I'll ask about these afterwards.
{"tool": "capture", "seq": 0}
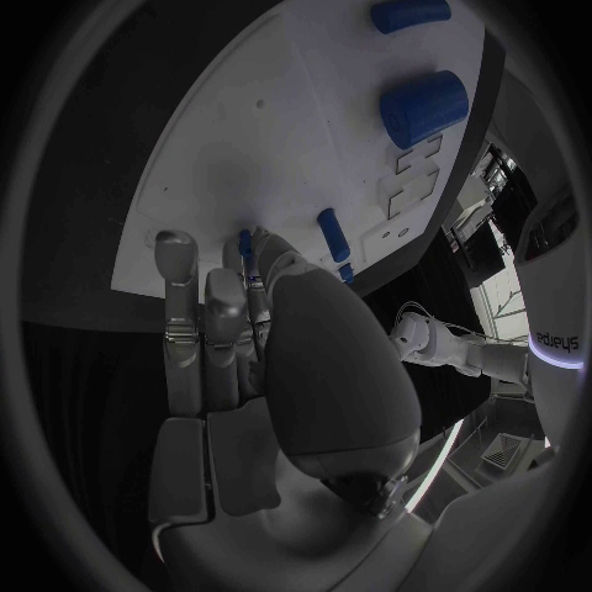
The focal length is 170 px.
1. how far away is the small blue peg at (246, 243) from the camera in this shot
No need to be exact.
Approximately 117 mm.
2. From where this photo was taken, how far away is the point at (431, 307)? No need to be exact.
Approximately 1084 mm.
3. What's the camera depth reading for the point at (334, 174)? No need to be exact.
Approximately 106 mm.
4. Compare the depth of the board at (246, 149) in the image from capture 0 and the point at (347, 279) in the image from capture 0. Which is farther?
The point at (347, 279) in the image from capture 0.
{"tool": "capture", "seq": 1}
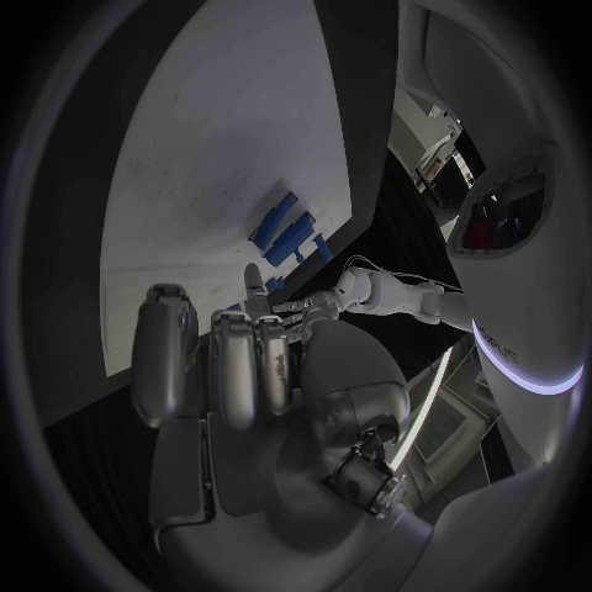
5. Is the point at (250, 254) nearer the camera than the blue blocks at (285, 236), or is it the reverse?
The blue blocks at (285, 236).
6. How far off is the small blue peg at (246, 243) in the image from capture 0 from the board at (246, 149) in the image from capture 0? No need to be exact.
Approximately 55 mm.
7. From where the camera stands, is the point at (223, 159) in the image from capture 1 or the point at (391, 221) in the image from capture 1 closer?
The point at (223, 159) in the image from capture 1.
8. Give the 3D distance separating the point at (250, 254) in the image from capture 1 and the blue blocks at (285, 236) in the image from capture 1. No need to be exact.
Approximately 57 mm.
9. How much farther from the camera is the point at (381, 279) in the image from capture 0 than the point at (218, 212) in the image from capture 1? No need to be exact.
411 mm.
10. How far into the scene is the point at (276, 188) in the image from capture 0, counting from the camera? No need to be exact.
Approximately 101 mm.
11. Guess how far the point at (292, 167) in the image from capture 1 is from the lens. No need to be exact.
Approximately 132 mm.
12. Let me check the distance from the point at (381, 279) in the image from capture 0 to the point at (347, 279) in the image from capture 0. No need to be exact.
Approximately 334 mm.
